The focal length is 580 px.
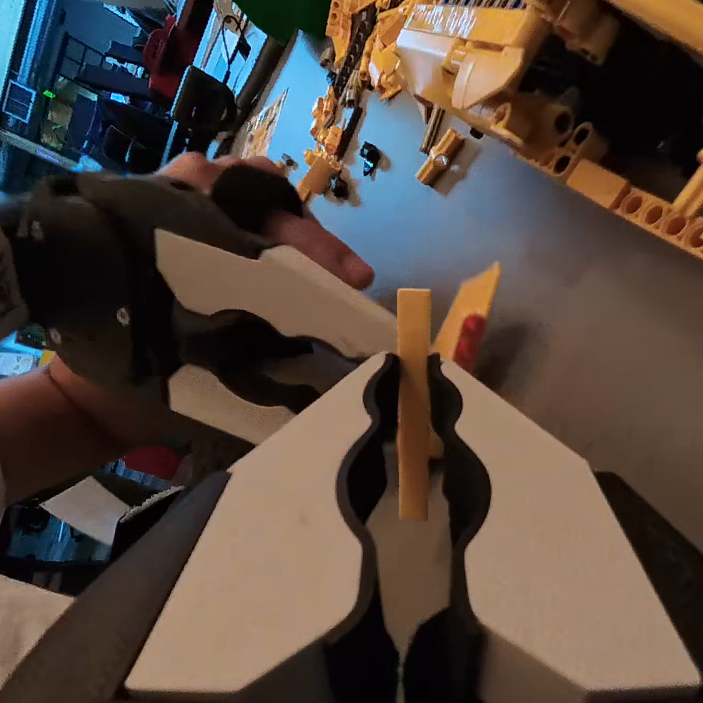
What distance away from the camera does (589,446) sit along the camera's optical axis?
0.444 ft

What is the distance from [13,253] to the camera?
0.233m

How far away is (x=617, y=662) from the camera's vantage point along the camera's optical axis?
0.193 feet

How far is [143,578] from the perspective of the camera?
0.077 m

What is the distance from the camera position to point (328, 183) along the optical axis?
379mm

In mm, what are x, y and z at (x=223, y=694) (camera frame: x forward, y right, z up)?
(61, -14, -38)

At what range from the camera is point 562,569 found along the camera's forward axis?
72 millimetres

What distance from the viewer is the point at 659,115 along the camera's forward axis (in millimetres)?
138

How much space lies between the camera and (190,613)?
7.1 cm

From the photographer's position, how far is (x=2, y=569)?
1907 mm
